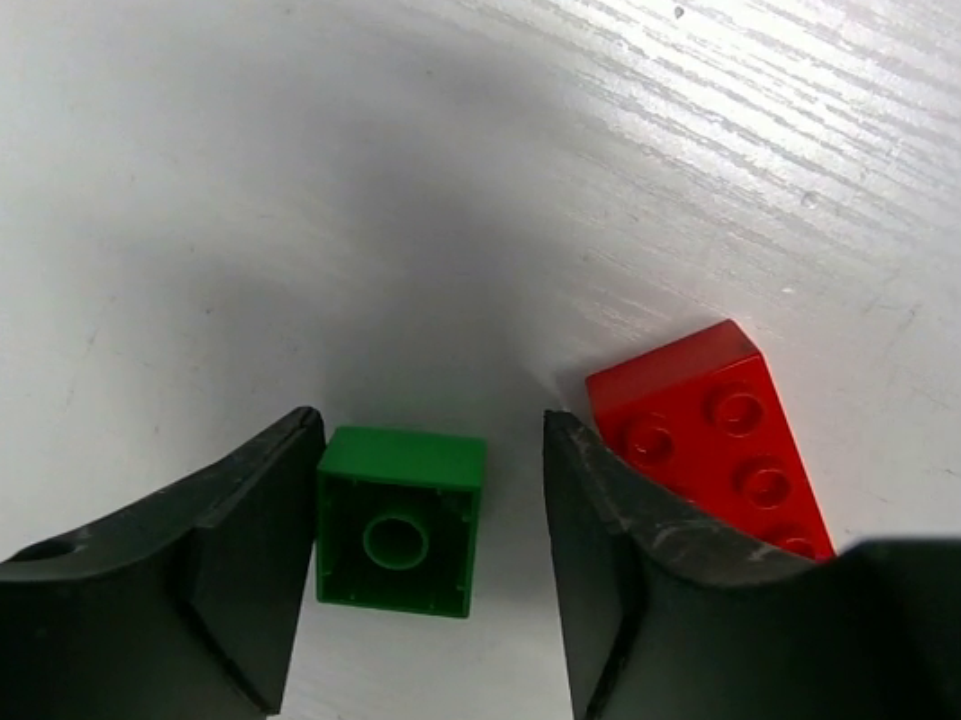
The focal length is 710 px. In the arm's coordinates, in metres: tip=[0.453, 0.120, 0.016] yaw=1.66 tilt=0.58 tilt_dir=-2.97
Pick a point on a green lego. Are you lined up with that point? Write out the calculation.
Green lego: pixel (400, 492)
Spot straight below the gripper: (431, 426)
Gap right in the image ≈ -0.005 m
Gap up in the image ≈ -0.009 m
Image right, in the arm's axes = (cos(yaw), sin(yaw)) = (cos(1.66), sin(1.66)) = (-0.089, 0.996)
Image up, in the arm's axes = (-sin(yaw), cos(yaw)) = (-0.996, -0.089)
Move = gap right × image right + gap up × image up = -0.005 × (-0.089, 0.996) + (-0.009) × (-0.996, -0.089) = (0.009, -0.004) m
New position = tip + move = (0.453, 0.120) + (0.009, -0.004) = (0.462, 0.116) m
Length of the move = √(0.009² + (-0.004)²) = 0.010 m
Lined up (within 0.02 m)? 0.010 < 0.02, so yes
